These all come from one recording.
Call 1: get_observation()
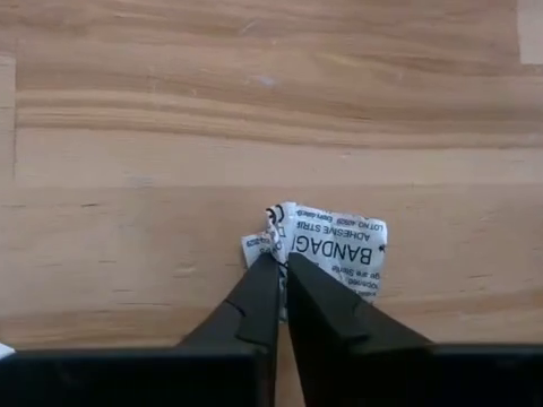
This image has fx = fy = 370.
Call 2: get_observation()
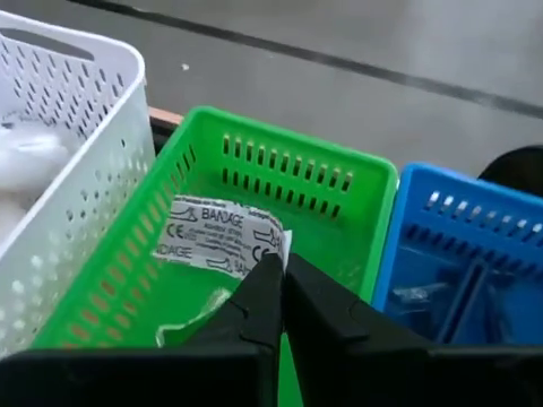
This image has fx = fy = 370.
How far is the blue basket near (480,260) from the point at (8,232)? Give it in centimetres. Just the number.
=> 24.1
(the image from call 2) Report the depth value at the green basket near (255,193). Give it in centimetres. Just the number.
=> 22.3
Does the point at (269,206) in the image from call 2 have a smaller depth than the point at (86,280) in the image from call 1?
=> no
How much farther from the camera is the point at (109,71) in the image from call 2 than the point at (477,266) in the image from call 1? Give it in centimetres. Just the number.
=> 6.7
